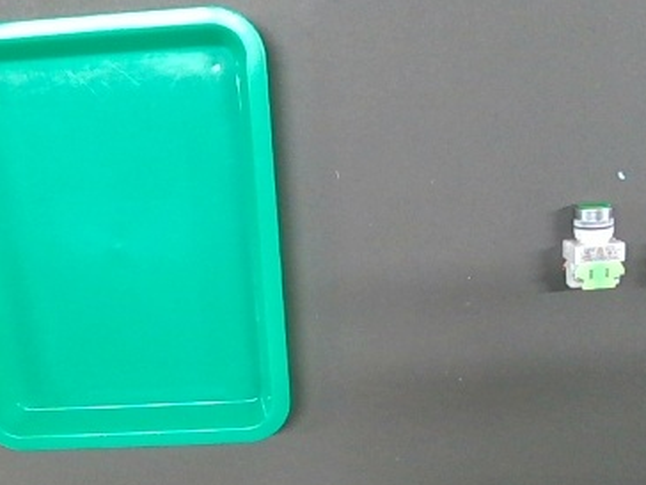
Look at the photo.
Would the spot at pixel x=357, y=84 be more than 20 centimeters from the camera in this shot? Write 1 for yes and 0 for no. 1
Depth reading at the spot at pixel x=538, y=15 (centimeters)? Leave out the unit. 52.0
From this vantage point, how far off is the spot at pixel x=103, y=187 (centimeters)? Leave out the unit. 54.1
what is distance between the spot at pixel x=538, y=15 and the spot at pixel x=167, y=286
Use centimeters. Leave out the unit. 34.6
What distance separates the spot at pixel x=70, y=283 from the camera (centimeters)? Leave out the unit. 55.5
